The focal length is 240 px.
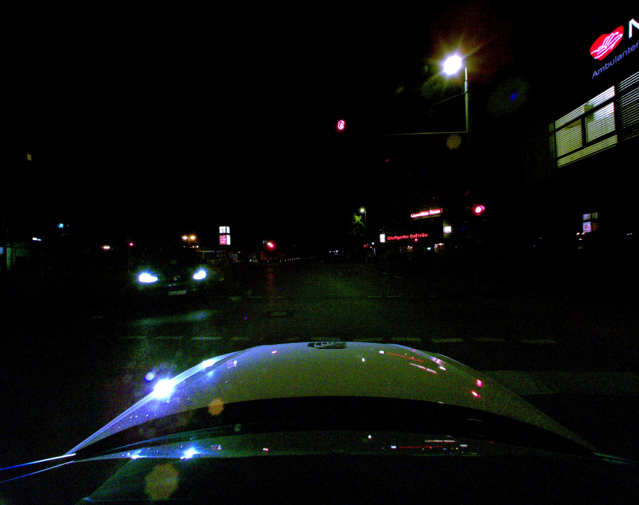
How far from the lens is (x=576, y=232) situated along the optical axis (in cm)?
1368

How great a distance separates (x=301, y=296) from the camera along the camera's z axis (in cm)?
855

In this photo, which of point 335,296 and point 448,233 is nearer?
point 335,296

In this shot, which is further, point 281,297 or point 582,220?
point 582,220

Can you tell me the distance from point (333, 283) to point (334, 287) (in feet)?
4.11

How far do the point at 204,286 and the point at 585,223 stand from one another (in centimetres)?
1969

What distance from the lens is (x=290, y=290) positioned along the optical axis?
9.98 metres

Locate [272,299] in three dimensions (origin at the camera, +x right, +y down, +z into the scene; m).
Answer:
(-1.73, 1.60, 8.08)

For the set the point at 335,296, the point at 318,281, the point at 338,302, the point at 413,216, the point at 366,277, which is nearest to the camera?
the point at 338,302

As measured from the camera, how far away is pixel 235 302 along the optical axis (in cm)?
758

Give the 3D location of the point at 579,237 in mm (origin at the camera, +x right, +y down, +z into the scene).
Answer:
(14518, -777, 13579)

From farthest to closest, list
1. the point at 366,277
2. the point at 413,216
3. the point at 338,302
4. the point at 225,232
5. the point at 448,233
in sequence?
1. the point at 413,216
2. the point at 448,233
3. the point at 225,232
4. the point at 366,277
5. the point at 338,302

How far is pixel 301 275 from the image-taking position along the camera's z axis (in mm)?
16836

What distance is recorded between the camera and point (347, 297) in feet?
26.2

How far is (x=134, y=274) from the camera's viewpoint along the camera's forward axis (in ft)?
72.0

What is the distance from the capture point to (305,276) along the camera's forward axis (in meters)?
15.9

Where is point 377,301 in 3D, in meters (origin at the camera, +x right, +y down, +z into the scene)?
(1.68, 1.55, 7.49)

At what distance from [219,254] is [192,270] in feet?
171

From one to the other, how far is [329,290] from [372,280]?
13.1ft

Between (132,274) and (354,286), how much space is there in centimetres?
2203

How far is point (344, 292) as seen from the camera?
30.1 ft

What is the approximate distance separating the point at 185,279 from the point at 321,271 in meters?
13.9

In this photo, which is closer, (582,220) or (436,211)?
(582,220)
